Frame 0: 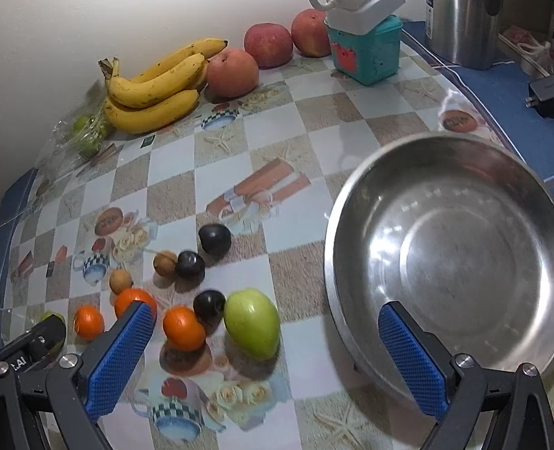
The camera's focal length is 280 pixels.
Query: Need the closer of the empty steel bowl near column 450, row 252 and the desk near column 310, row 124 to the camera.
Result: empty steel bowl
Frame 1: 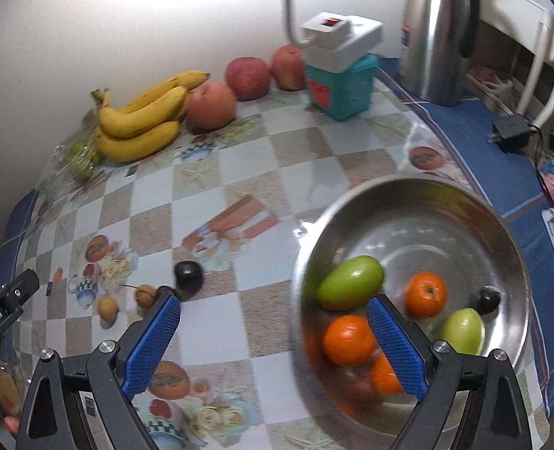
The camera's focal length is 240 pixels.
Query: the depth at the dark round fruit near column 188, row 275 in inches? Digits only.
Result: 7.9
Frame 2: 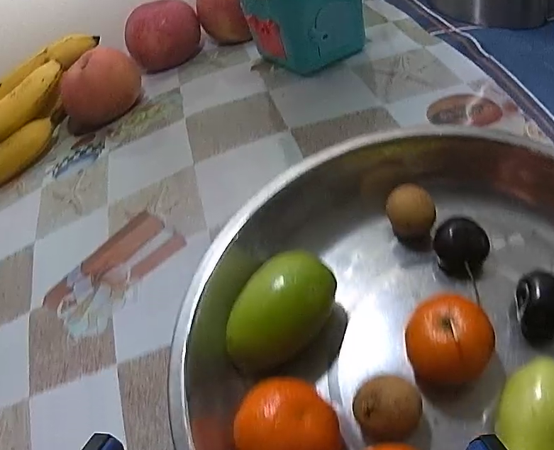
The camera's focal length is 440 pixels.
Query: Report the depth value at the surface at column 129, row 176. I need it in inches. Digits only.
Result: 11.8
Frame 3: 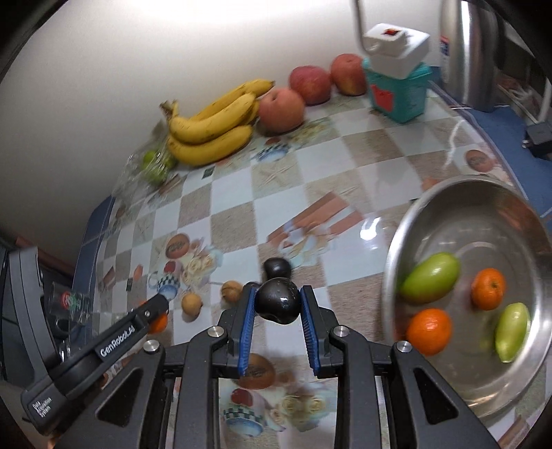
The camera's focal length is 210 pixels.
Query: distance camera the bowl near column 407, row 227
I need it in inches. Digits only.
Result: 5.9
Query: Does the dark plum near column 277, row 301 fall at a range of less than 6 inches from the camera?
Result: yes
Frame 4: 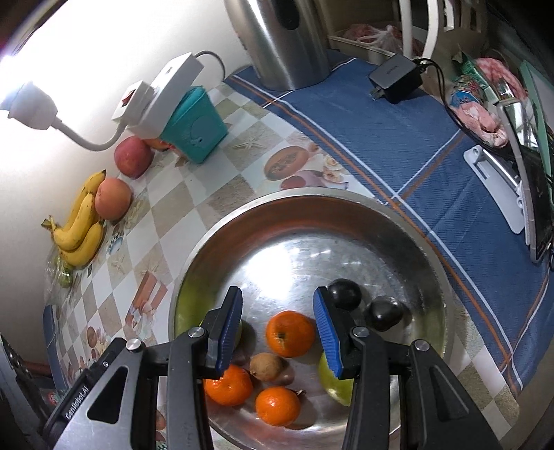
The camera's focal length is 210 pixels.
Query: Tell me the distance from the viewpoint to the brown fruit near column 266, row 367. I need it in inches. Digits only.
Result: 5.5
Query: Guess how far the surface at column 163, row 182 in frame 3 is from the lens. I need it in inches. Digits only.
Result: 15.1
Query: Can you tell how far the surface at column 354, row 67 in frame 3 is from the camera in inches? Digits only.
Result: 9.4
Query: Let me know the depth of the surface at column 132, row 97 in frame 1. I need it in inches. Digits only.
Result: 14.0
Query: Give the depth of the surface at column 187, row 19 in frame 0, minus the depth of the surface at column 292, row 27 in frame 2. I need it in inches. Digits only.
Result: 1.8
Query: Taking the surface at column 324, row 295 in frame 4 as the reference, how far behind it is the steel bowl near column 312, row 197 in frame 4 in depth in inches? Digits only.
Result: 2.4
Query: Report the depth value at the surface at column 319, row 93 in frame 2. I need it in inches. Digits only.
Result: 12.1
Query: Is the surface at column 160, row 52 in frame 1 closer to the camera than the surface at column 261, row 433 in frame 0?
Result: no
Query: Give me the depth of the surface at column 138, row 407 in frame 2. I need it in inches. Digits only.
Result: 7.5
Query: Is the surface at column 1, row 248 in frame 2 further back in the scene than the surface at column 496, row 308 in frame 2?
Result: yes
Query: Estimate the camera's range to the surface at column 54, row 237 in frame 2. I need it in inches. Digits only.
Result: 11.2
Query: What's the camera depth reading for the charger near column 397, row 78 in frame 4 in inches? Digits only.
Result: 6.8
